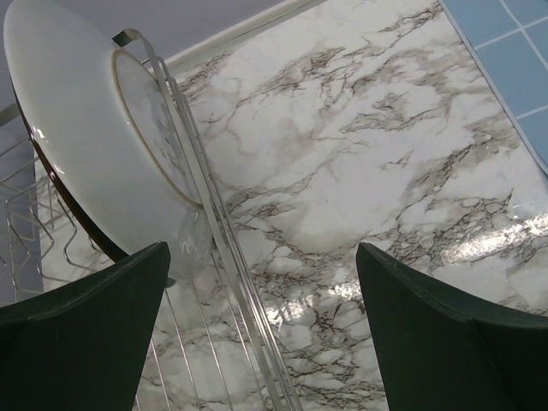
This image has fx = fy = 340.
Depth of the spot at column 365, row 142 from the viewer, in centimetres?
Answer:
Around 33.7 cm
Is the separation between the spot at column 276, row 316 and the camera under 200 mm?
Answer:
No
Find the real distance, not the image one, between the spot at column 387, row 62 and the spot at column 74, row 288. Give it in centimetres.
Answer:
Around 35.8 cm
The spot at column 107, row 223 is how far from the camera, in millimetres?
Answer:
Around 172 mm
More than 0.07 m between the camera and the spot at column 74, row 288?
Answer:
Yes
